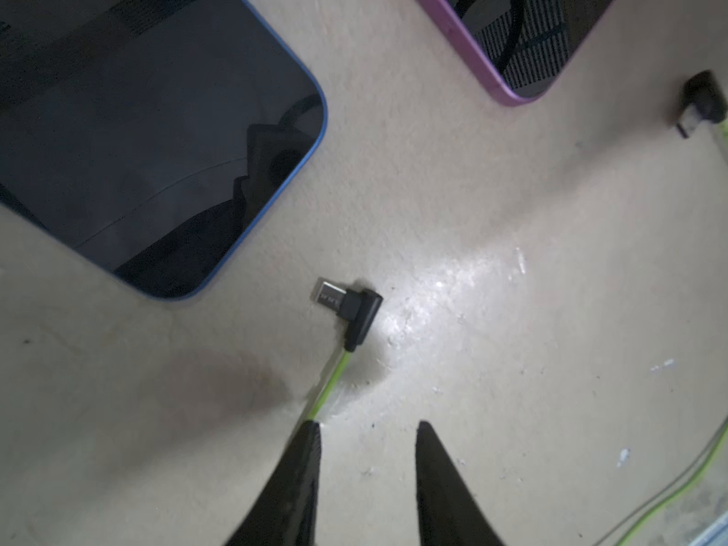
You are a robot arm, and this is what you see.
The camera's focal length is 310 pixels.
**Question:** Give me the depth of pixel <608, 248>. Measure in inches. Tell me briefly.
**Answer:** Close to 4.7 inches.

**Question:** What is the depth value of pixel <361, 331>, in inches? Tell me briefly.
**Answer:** Pixel <361, 331> sits about 4.0 inches away.

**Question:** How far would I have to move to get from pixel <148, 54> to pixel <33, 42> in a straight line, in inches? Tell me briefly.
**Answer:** About 0.8 inches.

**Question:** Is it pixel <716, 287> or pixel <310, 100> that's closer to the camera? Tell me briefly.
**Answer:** Pixel <310, 100>, it seems.

